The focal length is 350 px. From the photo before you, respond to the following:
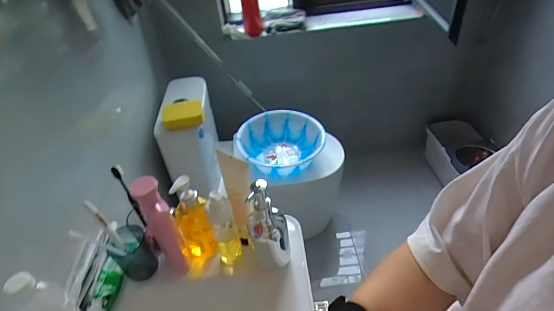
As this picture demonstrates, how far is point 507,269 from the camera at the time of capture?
0.260m

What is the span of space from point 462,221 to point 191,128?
0.885 meters

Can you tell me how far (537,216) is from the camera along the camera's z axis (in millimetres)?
235

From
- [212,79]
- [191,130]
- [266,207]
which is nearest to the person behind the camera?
[266,207]

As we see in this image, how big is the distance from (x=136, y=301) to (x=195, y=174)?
681 millimetres

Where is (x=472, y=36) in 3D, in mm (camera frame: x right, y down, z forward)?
(784, -477, 1423)

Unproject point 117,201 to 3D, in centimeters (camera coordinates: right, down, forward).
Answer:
(-48.6, 14.1, 108.2)

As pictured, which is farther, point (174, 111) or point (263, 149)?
point (263, 149)

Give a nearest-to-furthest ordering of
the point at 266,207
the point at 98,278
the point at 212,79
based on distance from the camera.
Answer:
the point at 266,207, the point at 98,278, the point at 212,79

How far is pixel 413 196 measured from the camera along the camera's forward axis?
1710 mm

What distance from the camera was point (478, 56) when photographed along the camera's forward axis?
4.841 feet

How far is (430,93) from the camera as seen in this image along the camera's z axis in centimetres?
161.1

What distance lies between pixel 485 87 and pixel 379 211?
0.728m

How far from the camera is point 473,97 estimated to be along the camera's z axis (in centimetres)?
153.9

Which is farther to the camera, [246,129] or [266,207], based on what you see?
[246,129]

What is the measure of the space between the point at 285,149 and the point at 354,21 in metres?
0.540

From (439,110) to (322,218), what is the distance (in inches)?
29.42

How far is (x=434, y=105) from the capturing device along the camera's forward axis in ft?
5.435

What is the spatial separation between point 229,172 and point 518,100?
4.902 ft

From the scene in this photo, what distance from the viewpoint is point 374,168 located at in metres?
2.134

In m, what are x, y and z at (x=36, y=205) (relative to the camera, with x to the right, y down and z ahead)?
(-0.689, 0.144, 1.017)

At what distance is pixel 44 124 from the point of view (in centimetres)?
90.5

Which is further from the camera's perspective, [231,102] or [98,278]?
[231,102]
